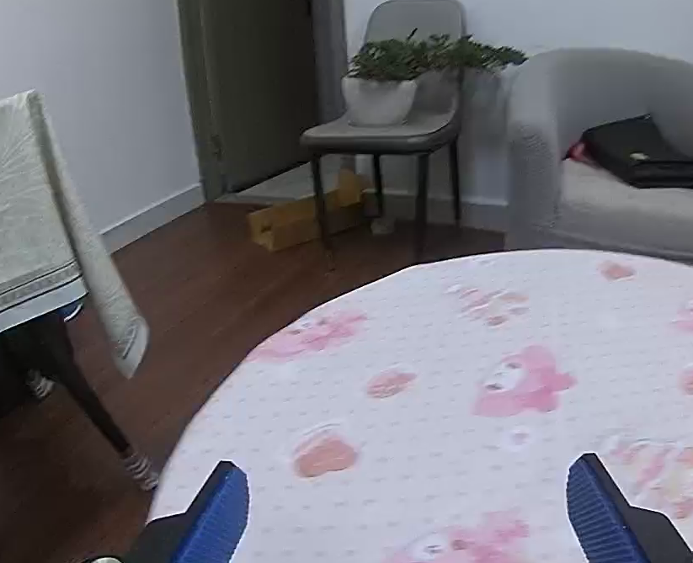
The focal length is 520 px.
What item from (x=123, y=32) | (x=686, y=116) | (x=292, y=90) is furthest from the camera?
(x=292, y=90)

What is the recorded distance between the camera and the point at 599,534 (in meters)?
0.08

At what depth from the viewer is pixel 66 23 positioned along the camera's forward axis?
161.1 cm

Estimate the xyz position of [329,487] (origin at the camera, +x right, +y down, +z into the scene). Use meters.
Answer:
(-0.009, 0.093, 0.223)

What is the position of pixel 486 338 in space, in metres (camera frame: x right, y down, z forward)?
(0.087, 0.036, 0.315)

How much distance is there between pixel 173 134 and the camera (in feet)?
7.33

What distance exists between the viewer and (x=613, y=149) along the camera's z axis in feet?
3.77

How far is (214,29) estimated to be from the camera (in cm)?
219.3

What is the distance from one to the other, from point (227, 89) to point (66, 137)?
86.7 cm

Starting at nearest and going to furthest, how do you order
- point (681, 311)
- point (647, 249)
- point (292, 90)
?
point (681, 311) < point (647, 249) < point (292, 90)

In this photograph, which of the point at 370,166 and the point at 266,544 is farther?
the point at 370,166

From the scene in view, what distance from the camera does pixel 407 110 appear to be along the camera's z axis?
1.49 meters

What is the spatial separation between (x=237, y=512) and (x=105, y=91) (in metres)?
2.18

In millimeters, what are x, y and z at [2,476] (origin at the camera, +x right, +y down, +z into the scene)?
(-793, 412, 919)

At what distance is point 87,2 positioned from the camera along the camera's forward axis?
1.66 m

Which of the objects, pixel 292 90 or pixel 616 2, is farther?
pixel 292 90

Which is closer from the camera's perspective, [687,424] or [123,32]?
[687,424]

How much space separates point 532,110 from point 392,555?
97.0 cm

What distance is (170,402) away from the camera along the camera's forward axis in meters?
1.12

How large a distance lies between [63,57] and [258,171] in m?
1.25

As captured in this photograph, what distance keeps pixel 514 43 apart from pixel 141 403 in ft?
4.88

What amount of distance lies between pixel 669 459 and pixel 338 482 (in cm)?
16.1

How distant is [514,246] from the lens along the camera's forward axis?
1.11m
